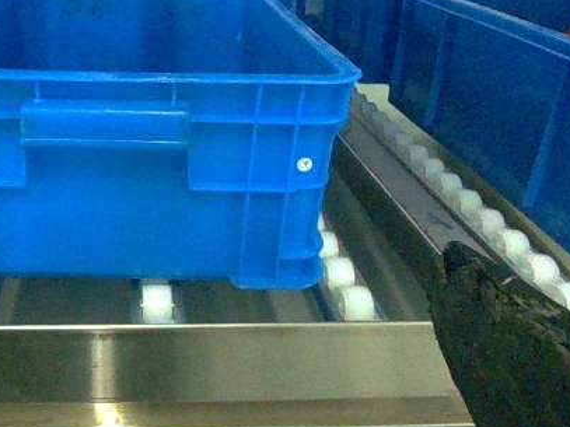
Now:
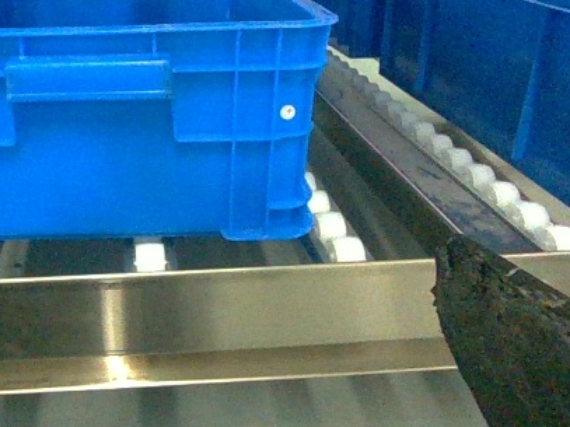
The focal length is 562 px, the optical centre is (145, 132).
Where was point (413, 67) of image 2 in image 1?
[424, 99]
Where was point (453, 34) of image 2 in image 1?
[467, 72]
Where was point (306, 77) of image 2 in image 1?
[325, 131]
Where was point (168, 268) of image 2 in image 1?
[175, 311]
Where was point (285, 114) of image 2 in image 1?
[301, 166]
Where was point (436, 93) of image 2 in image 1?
[446, 128]
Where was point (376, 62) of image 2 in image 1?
[385, 89]
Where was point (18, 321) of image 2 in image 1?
[22, 366]
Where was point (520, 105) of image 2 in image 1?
[534, 154]
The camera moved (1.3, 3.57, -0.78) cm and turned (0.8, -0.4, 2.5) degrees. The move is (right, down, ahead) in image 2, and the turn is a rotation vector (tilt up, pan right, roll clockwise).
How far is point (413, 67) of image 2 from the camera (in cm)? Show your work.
Match in image 1: (424, 99)
Lens distortion: small
Corrected for the turn = (424, 99) rotated by (-0.8, 0.4, -2.5) degrees = (427, 95)
Parallax in y = 95 - 67 = 28 px
Pixels from centre = 95 - 132 = -37 px
Depth = (focal length * move down - pixels from centre * move ahead) / parallax = (562 * 3.57 - (-37) * (-0.78)) / 28 = (2006.34 - 28.86) / 28 = 1977.48 / 28 = 70.6 cm
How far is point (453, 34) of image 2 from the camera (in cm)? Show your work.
Match in image 1: (467, 72)
Lens distortion: small
Corrected for the turn = (467, 72) rotated by (-0.8, 0.4, -2.5) degrees = (469, 66)
Parallax in y = 66 - 34 = 32 px
Pixels from centre = 66 - 132 = -66 px
Depth = (focal length * move down - pixels from centre * move ahead) / parallax = (562 * 3.57 - (-66) * (-0.78)) / 32 = (2006.34 - 51.48) / 32 = 1954.86 / 32 = 61.1 cm
